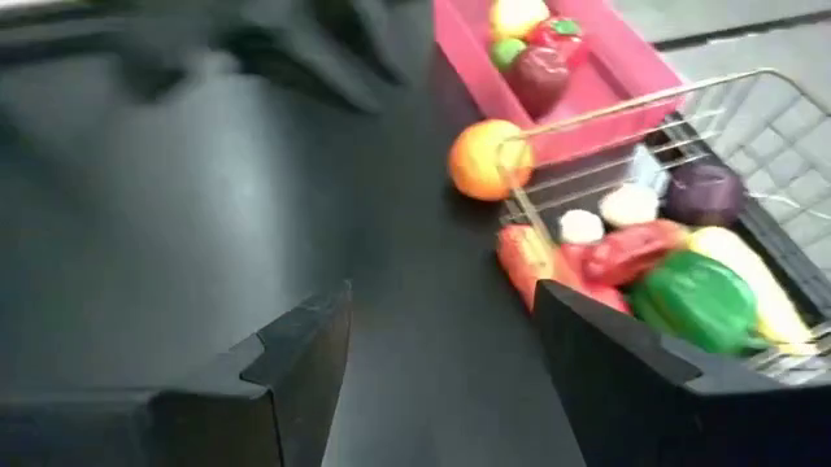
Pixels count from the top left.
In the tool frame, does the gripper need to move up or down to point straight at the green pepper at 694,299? down
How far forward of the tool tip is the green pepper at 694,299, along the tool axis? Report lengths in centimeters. about 17.1 centimeters
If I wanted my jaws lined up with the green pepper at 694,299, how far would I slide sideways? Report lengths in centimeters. 19.2 centimeters to the right
